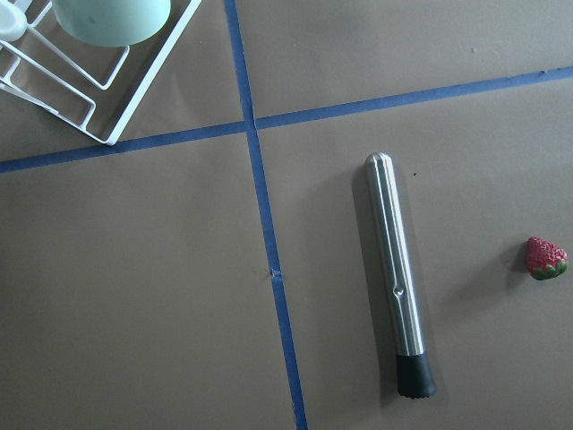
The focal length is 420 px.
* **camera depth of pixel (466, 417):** 369 mm
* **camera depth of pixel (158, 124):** 365 mm
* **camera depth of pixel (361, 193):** 368 mm
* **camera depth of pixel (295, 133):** 367 mm
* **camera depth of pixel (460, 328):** 369 mm
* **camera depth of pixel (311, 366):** 367 mm
